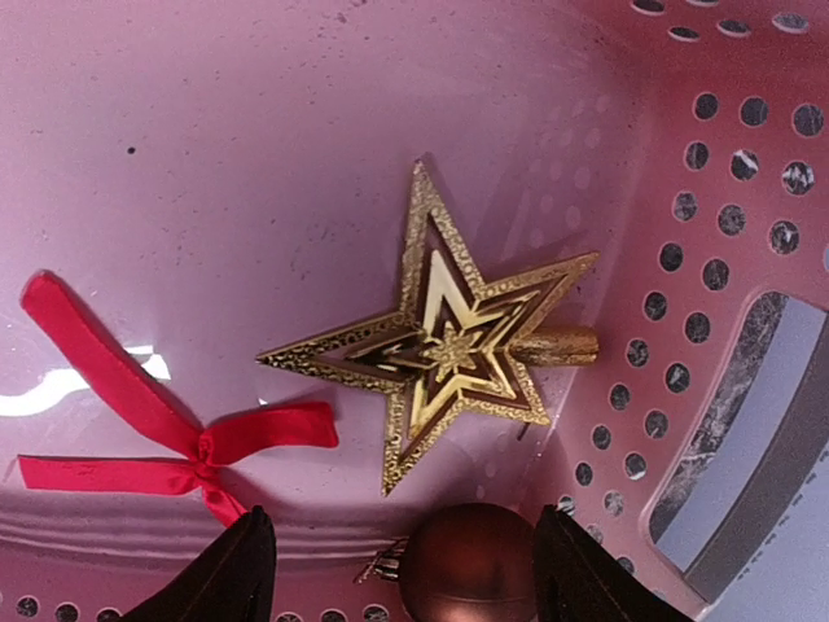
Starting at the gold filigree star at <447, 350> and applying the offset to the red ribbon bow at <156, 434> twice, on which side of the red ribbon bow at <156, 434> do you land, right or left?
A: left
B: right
A
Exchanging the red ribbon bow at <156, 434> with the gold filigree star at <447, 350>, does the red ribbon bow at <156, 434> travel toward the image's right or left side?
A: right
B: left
A
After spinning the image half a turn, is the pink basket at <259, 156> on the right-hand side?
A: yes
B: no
A
